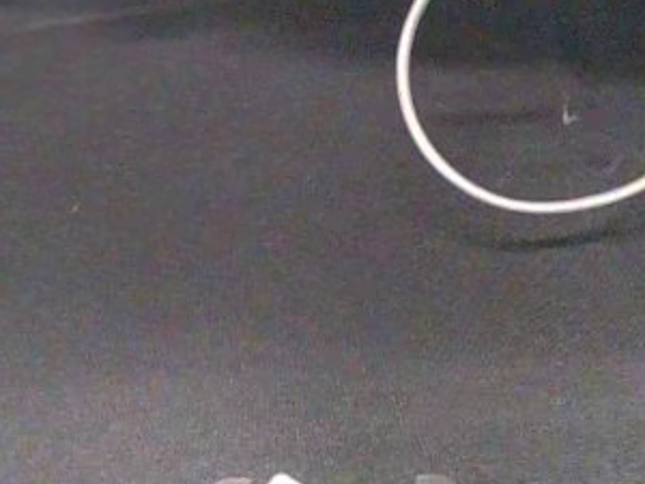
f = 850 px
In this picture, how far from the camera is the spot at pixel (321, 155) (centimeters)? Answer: 27.4 centimeters
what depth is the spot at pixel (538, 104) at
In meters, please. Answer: 0.283 meters
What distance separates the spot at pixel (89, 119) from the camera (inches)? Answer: 11.5 inches
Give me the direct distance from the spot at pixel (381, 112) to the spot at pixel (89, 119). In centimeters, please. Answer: 10.2 centimeters
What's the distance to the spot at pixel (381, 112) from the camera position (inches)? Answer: 11.2 inches
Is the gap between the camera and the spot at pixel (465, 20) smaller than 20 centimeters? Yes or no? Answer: no
